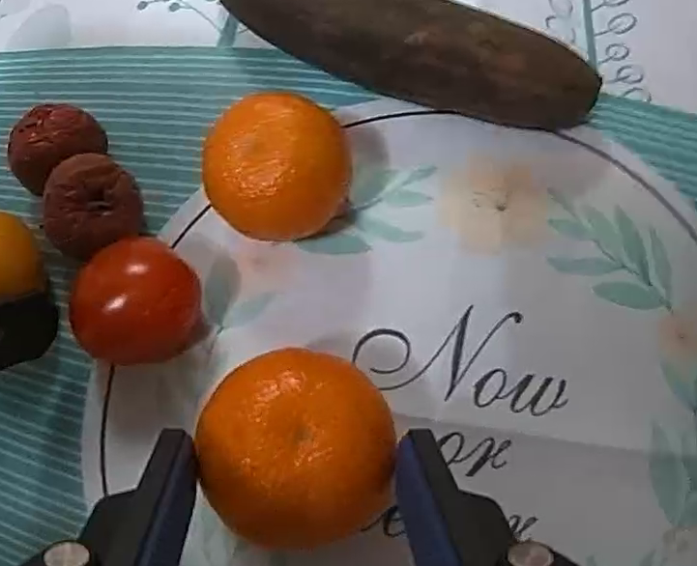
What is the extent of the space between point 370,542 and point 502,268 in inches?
3.16

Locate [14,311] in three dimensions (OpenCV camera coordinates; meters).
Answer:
(-0.085, 0.007, 0.134)

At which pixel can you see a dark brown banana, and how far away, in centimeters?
[405, 41], 15.1 centimeters

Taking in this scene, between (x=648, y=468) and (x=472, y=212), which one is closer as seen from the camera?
(x=648, y=468)

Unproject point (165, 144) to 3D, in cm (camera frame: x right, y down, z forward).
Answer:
(-5.8, -4.5, 18.0)

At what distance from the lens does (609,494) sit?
13.8 centimetres

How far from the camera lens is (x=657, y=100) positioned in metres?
0.17

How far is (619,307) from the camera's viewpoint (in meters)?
0.15

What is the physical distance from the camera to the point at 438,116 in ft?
0.57

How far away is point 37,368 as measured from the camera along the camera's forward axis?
16.0cm

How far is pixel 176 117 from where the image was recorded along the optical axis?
0.18 meters

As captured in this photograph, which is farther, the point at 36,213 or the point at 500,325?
the point at 36,213

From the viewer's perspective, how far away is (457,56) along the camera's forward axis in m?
0.15

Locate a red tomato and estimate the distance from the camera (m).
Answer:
(135, 299), 0.138 m

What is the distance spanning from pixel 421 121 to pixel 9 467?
0.17 m

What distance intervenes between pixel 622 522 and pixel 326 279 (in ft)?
0.34

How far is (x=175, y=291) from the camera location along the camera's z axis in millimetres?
142

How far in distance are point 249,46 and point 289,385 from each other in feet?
0.41

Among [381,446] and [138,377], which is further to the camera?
[138,377]
